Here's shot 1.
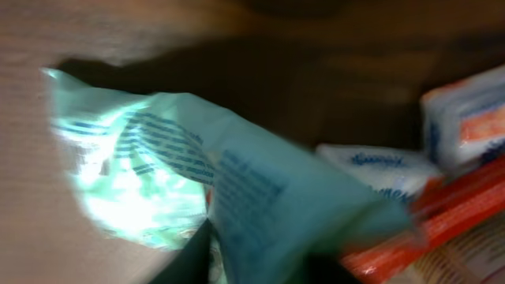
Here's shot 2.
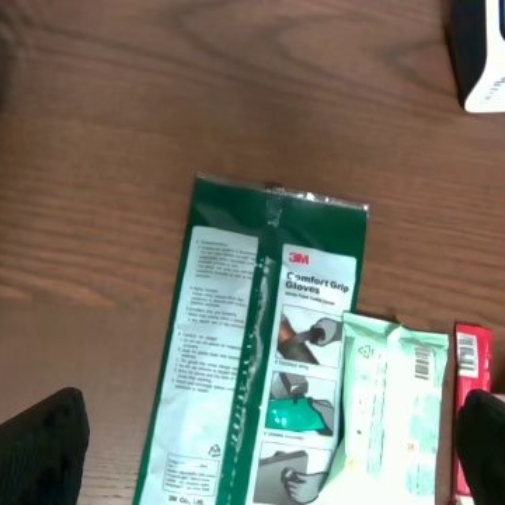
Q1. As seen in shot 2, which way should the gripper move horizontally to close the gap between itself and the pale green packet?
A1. Right.

